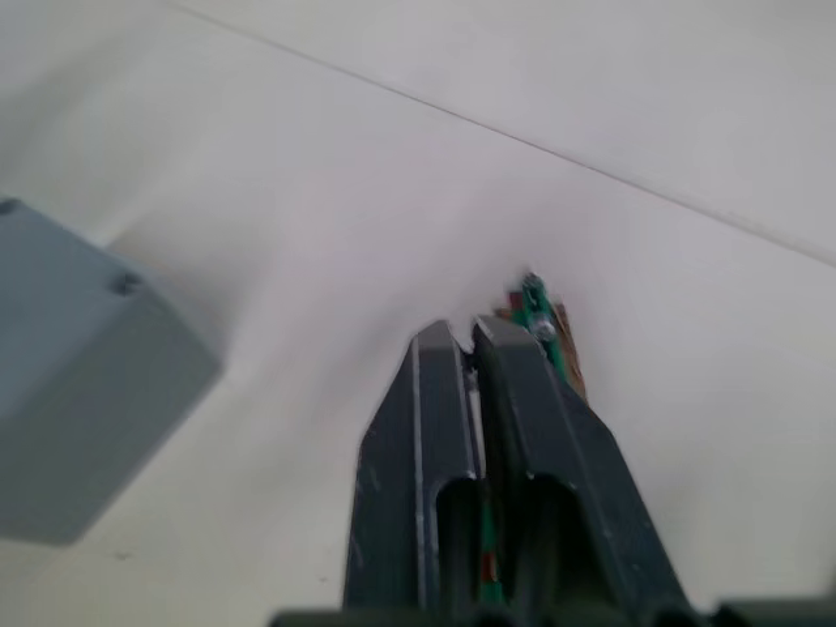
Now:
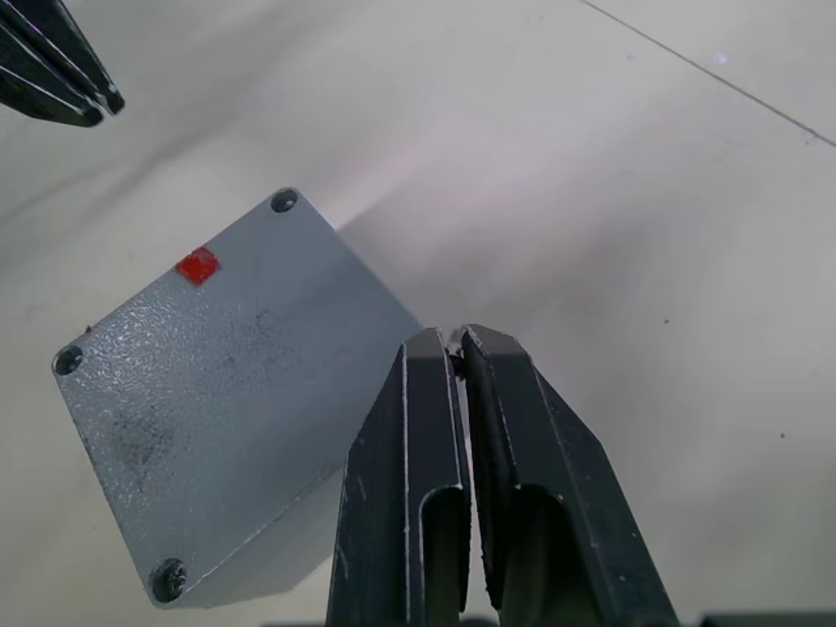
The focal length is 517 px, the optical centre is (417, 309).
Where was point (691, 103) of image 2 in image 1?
[367, 106]
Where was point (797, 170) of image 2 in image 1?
[439, 136]
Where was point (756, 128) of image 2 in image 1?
[411, 115]
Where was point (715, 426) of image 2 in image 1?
[395, 306]
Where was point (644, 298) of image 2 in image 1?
[341, 236]
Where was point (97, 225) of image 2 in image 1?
out of view
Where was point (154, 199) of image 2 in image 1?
out of view
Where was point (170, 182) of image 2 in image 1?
out of view
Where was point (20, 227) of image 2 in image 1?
out of view
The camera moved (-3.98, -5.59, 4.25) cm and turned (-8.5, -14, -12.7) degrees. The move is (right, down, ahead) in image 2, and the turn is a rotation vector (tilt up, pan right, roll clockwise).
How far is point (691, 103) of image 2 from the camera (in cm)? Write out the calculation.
In image 1: (367, 106)
Lens distortion: small
Corrected for the turn = (367, 106) rotated by (8.5, 14, 12.7) degrees = (554, 15)
Disparity in x = 554 - 691 = -137 px
Pixels from centre = 554 - 417 = 137 px
Depth = (focal length × move right - pixels from centre × move ahead) / disparity = (517 × (-3.98) - 137 × 4.25) / (-137) = (-2057.66 - 582.25) / (-137) = -2639.91 / (-137) = 19.3 cm
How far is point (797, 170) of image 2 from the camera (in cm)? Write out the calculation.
In image 1: (439, 136)
Lens distortion: small
Corrected for the turn = (439, 136) rotated by (8.5, 14, 12.7) degrees = (627, 59)
Disparity in x = 627 - 797 = -170 px
Pixels from centre = 627 - 417 = 210 px
Depth = (focal length × move right - pixels from centre × move ahead) / disparity = (517 × (-3.98) - 210 × 4.25) / (-170) = (-2057.66 - 892.5) / (-170) = -2950.16 / (-170) = 17.4 cm
